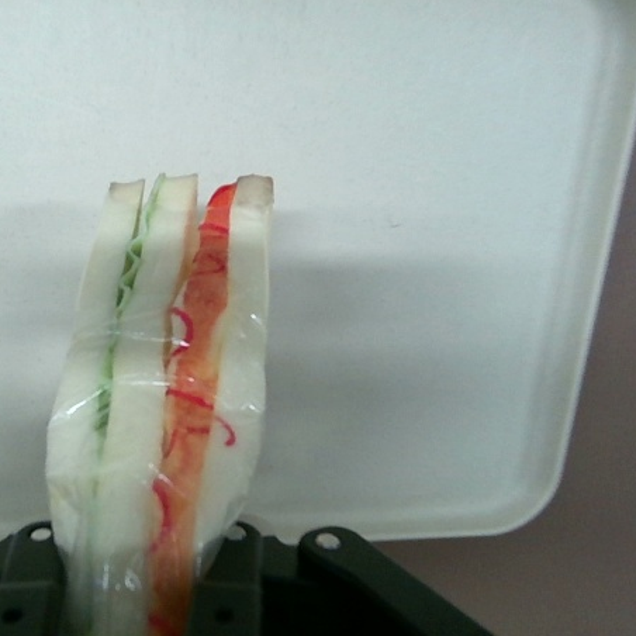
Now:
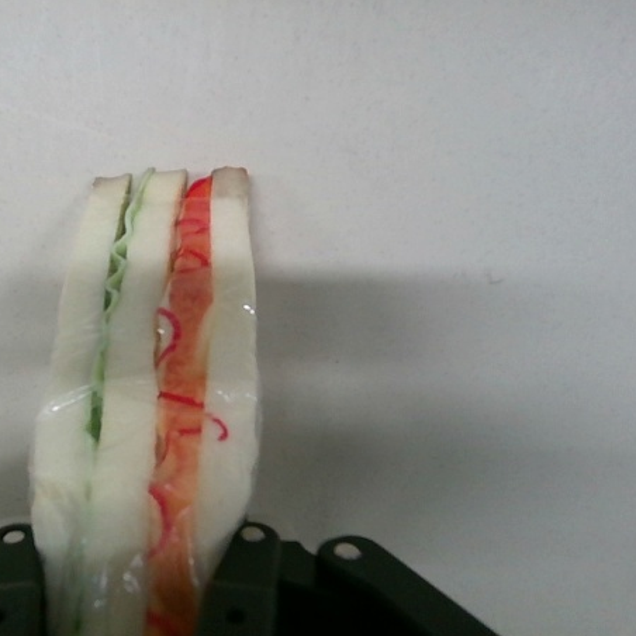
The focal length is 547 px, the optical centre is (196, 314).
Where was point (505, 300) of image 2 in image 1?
[403, 240]
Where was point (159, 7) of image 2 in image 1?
[135, 15]
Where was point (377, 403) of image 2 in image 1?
[308, 320]
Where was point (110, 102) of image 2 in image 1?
[99, 88]
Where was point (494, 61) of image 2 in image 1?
[389, 57]
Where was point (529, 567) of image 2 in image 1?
[426, 446]
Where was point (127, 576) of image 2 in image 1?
moved
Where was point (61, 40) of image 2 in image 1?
[60, 40]
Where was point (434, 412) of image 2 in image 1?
[351, 327]
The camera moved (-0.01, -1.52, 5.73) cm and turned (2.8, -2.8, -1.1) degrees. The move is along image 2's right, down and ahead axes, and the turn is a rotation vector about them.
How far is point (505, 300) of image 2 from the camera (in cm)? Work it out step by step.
Same point in image 1: (403, 240)
Lens distortion: small
With the camera's turn undone = (403, 240) rotated by (-2.8, 2.8, 1.1) degrees = (434, 270)
Shift in x = 434 − 505 = -71 px
Pixels from centre = 434 − 196 = 238 px
Depth = (focal length × move right − pixels from centre × move ahead) ÷ shift = (547 × (-0.01) − 238 × 5.73) ÷ (-71) = (-5.47 − 1363.74) ÷ (-71) = -1369.21 ÷ (-71) = 19.3 cm
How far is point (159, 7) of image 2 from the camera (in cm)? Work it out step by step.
Same point in image 1: (135, 15)
Lens distortion: small
With the camera's turn undone = (135, 15) rotated by (-2.8, 2.8, 1.1) degrees = (168, 49)
Shift in y = 49 − 7 = 42 px
Pixels from centre = 49 − 314 = -265 px
Depth = (focal length × move down − pixels from centre × move ahead) ÷ shift = (547 × (-1.52) − (-265) × 5.73) ÷ 42 = (-831.44 − (-1518.45)) ÷ 42 = 687.01 ÷ 42 = 16.4 cm
